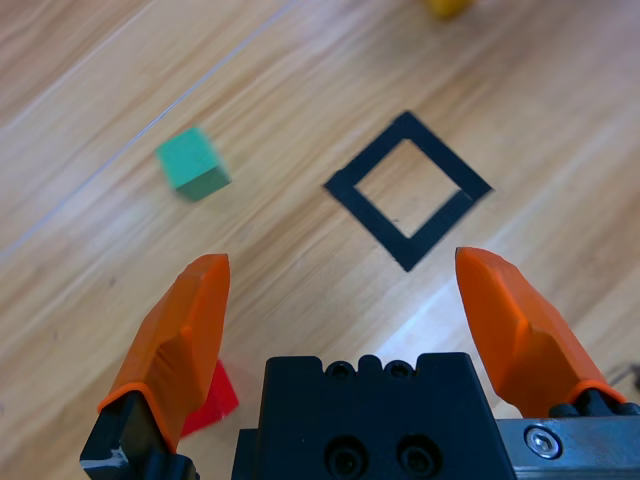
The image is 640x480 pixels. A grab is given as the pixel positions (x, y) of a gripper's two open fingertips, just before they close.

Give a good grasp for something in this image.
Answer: [[168, 187], [232, 152]]

